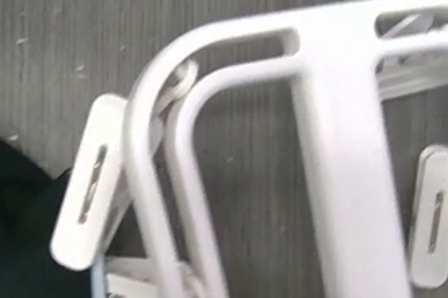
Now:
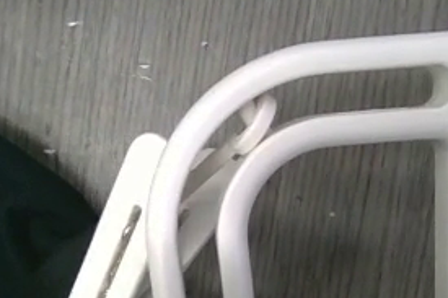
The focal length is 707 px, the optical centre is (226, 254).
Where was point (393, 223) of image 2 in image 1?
[271, 160]
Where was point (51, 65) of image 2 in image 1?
[6, 73]
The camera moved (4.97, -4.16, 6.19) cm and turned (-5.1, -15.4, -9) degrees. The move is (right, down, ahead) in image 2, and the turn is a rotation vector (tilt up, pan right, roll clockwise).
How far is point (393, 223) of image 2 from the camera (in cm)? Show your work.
Same point in image 1: (271, 160)
Lens distortion: small
Corrected for the turn = (271, 160) rotated by (5.1, 15.4, 9) degrees = (493, 112)
Parallax in y = 112 − 223 = -111 px
Pixels from centre = 112 − 254 = -142 px
Depth = (focal length × move down − pixels from centre × move ahead) ÷ parallax = (707 × (-4.16) − (-142) × 6.19) ÷ (-111) = (-2941.12 − (-878.98)) ÷ (-111) = -2062.14 ÷ (-111) = 18.6 cm
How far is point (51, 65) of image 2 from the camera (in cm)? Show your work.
Same point in image 1: (6, 73)
Lens distortion: small
Corrected for the turn = (6, 73) rotated by (5.1, 15.4, 9) degrees = (234, -4)
Parallax in x = 234 − 51 = 183 px
Pixels from centre = 234 − 226 = 8 px
Depth = (focal length × move right − pixels from centre × move ahead) ÷ parallax = (707 × 4.97 − 8 × 6.19) ÷ 183 = (3513.79 − 49.52) ÷ 183 = 3464.27 ÷ 183 = 18.9 cm
